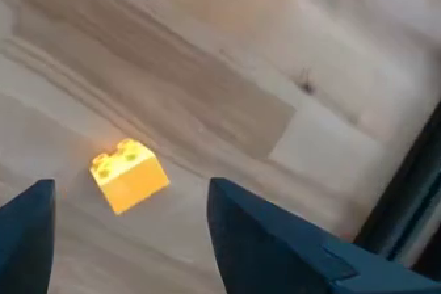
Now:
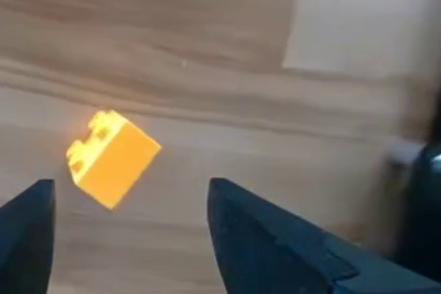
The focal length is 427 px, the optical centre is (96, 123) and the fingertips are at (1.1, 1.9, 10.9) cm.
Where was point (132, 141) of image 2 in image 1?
[151, 171]
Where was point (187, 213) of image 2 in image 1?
[168, 240]
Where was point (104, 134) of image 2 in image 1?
[132, 157]
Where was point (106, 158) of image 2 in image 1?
[129, 175]
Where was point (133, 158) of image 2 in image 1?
[147, 183]
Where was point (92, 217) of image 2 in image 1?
[97, 219]
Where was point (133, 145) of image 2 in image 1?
[151, 173]
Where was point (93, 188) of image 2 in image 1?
[111, 194]
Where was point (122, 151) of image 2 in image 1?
[142, 175]
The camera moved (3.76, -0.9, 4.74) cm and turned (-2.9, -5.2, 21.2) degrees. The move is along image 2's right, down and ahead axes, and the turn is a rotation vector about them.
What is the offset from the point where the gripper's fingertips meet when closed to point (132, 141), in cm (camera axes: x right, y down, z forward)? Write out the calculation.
In image 1: (151, 171)
Lens distortion: small
With the camera's turn undone = (151, 171) rotated by (2.9, 5.2, -21.2) degrees = (200, 120)
Disparity in x = 200 - 132 = 68 px
Pixels from centre = 200 - 96 = 104 px
Depth = (focal length * move right - pixels from centre * move ahead) / disparity = (427 * 3.76 - 104 * 4.74) / 68 = (1605.52 - 492.96) / 68 = 1112.56 / 68 = 16.4 cm
Right of the camera = (x - centre x) * depth / focal length = (132 - 96) * 16.4 / 427 = 1.4 cm
Down from the camera = (y - centre y) * depth / focal length = (141 - 123) * 16.4 / 427 = 0.7 cm
Offset = (right, down, depth) - fingertips = (1.4, 0.7, 16.4) - (1.1, 1.9, 10.9) = (0.3, -1.2, 5.5) cm
Is that point where the fingertips would close? no
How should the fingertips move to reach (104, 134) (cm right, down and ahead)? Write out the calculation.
In image 1: (132, 157)
Lens distortion: small
With the camera's turn undone = (132, 157) rotated by (2.9, 5.2, -21.2) degrees = (177, 113)
Disparity in x = 177 - 104 = 73 px
Pixels from centre = 177 - 96 = 81 px
Depth = (focal length * move right - pixels from centre * move ahead) / disparity = (427 * 3.76 - 81 * 4.74) / 73 = (1605.52 - 383.94) / 73 = 1221.58 / 73 = 16.7 cm
Right of the camera = (x - centre x) * depth / focal length = (104 - 96) * 16.7 / 427 = 0.3 cm
Down from the camera = (y - centre y) * depth / focal length = (134 - 123) * 16.7 / 427 = 0.4 cm
Offset = (right, down, depth) - fingertips = (0.3, 0.4, 16.7) - (1.1, 1.9, 10.9) = (-0.8, -1.5, 5.8) cm
Is that point where the fingertips would close? no
